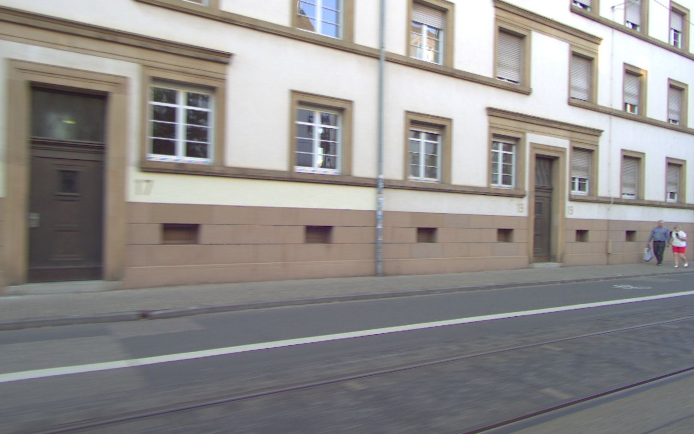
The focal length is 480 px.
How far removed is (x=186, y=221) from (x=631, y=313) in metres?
8.47

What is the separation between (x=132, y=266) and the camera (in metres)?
9.08

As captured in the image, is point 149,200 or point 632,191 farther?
point 632,191

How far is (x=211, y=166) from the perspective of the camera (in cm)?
985

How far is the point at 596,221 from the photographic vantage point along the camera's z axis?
60.6ft

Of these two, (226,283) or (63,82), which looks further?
(226,283)

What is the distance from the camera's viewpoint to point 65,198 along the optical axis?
340 inches

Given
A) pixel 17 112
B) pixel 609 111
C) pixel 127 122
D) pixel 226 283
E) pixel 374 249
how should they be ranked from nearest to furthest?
1. pixel 17 112
2. pixel 127 122
3. pixel 226 283
4. pixel 374 249
5. pixel 609 111

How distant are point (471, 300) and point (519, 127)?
27.5 feet

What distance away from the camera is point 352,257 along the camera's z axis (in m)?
12.0

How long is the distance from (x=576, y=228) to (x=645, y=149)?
5366mm

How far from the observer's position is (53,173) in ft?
27.9

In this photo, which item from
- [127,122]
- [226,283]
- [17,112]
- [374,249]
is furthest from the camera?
[374,249]

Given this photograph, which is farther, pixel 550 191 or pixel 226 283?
pixel 550 191

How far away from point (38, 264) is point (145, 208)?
211cm

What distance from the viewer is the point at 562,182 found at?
56.4 ft

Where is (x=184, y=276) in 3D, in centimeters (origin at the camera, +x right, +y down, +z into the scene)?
(-336, 118, 963)

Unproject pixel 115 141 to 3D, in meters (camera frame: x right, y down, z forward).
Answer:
(-4.43, -1.39, 8.83)

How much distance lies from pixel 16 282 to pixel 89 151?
262 centimetres

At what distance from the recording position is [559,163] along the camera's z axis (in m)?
17.0

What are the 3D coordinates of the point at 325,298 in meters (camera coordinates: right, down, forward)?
(-0.44, 1.52, 9.29)

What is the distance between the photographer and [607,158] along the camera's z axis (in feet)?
61.5

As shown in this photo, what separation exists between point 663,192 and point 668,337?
59.0 feet
